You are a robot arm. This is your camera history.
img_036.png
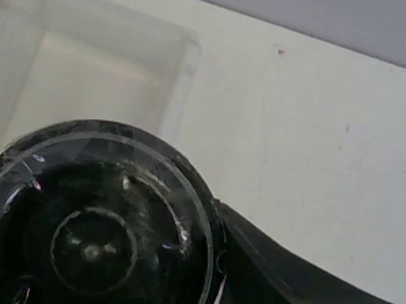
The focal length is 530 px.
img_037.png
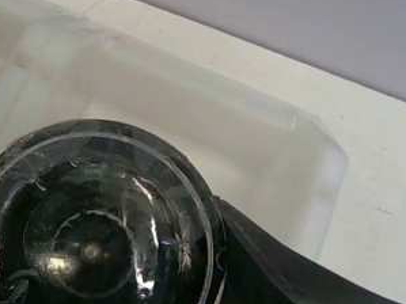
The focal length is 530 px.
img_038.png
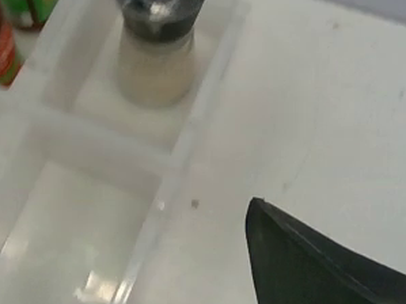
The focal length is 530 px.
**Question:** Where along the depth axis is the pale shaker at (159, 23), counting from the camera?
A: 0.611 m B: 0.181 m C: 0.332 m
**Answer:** C

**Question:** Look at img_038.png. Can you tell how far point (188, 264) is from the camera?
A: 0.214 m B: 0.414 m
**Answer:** B

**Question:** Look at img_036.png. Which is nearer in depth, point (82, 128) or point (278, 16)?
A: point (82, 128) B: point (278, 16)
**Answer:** A

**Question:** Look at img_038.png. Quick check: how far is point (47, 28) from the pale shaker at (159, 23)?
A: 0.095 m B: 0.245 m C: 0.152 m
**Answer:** A

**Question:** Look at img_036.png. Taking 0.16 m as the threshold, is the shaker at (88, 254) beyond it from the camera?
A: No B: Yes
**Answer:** A

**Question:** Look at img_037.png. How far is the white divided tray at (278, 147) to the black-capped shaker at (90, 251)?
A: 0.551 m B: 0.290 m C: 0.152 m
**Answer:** C

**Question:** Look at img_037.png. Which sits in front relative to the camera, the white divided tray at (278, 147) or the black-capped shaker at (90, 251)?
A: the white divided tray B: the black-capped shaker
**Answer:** B

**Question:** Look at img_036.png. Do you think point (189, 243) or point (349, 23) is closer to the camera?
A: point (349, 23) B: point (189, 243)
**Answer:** B

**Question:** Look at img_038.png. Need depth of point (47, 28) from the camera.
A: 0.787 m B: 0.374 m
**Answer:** B

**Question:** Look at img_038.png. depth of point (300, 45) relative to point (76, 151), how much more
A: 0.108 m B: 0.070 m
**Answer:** A

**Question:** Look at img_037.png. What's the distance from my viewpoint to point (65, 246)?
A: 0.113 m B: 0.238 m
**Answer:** A

